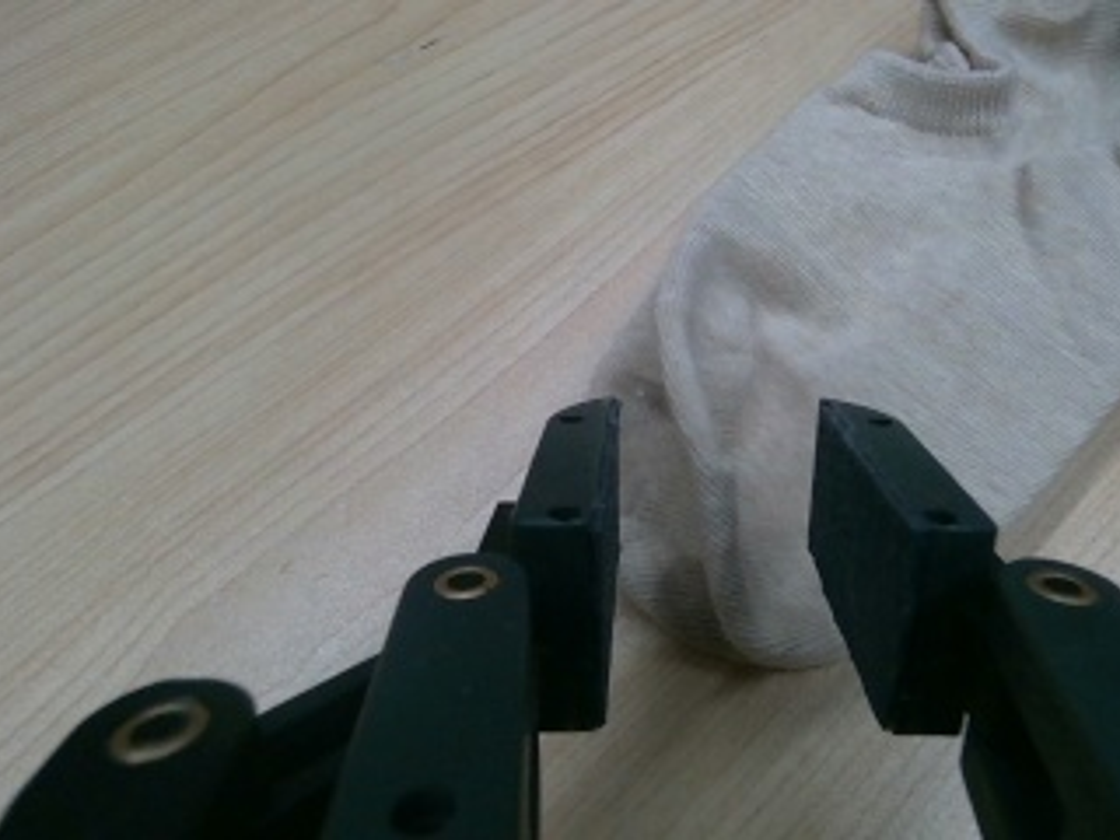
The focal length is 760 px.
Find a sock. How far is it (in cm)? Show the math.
Position in the image: (939, 267)
Edge pixels: (749, 156), (1078, 439)
Size in the image = √((1078 - 749)² + (439 - 156)²) = 434 px
Real size ≈ 9.0 cm
Distance = focal length × real size / size in the image = 760 × 9.0 / 434 = 15.8 cm
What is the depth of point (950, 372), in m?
0.143
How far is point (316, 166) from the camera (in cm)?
18.5
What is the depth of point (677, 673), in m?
0.127
